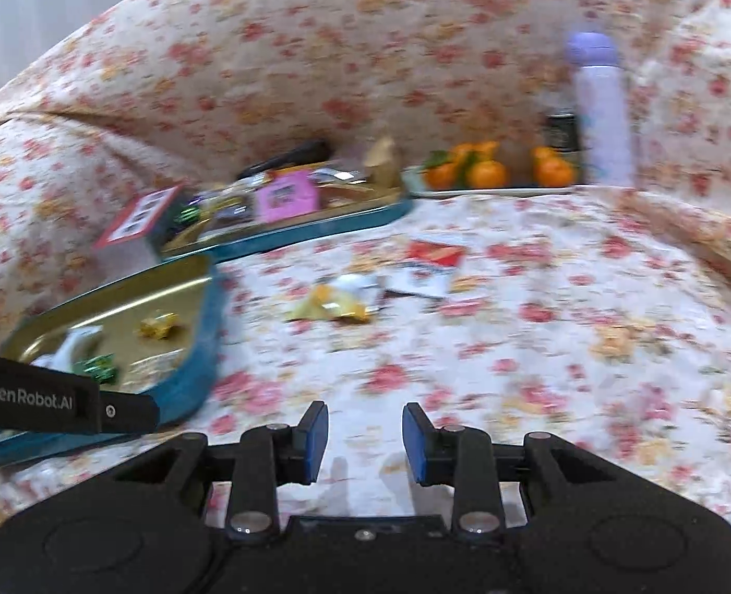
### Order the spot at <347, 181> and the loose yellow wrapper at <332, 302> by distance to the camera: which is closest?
the loose yellow wrapper at <332, 302>

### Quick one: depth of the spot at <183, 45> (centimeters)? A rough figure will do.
40 centimeters

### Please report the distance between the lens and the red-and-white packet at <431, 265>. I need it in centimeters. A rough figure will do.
31 centimeters

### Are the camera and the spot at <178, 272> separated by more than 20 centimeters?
yes

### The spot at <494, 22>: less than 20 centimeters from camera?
no

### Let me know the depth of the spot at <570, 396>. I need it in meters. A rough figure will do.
0.19 meters

